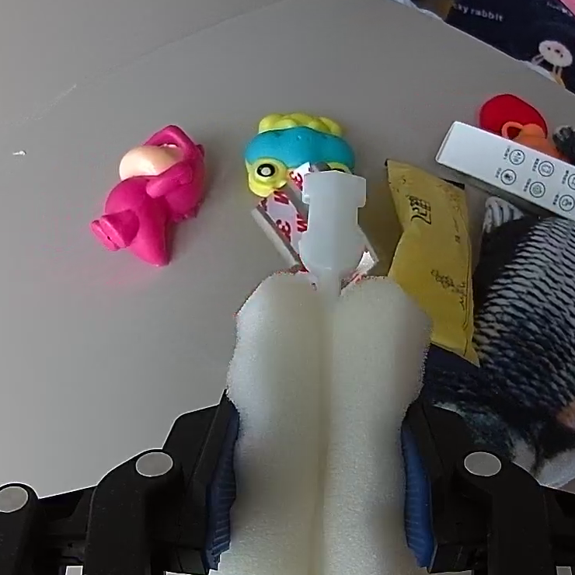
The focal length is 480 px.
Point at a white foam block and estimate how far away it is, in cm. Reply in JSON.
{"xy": [329, 457], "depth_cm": 9.3}
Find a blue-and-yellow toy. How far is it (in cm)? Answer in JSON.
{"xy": [297, 154], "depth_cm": 22.5}
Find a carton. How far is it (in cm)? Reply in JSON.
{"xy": [538, 177], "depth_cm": 22.1}
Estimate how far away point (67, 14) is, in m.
0.244
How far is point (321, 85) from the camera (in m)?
0.311
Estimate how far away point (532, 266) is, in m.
0.180
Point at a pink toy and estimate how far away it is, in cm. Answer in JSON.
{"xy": [153, 196], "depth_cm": 19.5}
